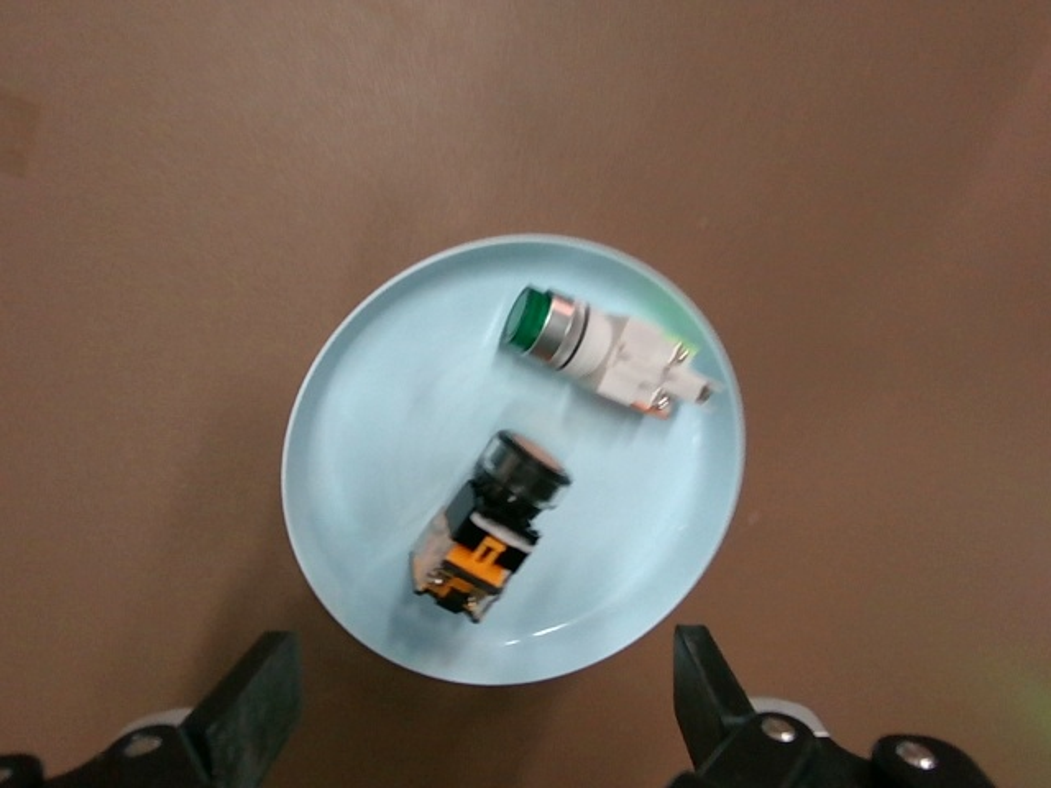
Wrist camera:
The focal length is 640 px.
Which vertical edge of the frame is not the closest one to the light blue plate near [363, 444], left or right? right
Reading the picture downward from its upper edge, which comes last, the orange switch or the white-and-green component? the orange switch
